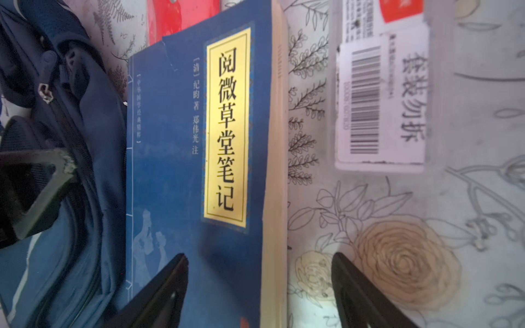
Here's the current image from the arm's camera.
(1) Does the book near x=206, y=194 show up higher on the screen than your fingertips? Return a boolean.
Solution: true
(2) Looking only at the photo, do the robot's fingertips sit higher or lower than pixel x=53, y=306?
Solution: higher
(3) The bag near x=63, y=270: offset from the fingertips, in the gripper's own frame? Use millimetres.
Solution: left: 177 mm, down: 71 mm, forward: 47 mm
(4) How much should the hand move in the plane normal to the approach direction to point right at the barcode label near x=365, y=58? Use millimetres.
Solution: right: 44 mm, up: 88 mm
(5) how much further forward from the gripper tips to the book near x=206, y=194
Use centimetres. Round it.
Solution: 2 cm
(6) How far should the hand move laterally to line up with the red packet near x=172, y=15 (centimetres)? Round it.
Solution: left: 7 cm
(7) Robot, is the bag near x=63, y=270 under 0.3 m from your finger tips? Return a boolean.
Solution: true
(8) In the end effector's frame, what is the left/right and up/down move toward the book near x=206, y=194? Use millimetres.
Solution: left: 28 mm, up: 26 mm
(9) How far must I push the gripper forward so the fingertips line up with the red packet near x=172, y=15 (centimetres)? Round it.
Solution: 11 cm
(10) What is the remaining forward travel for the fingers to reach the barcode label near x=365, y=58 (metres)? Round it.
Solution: 0.02 m
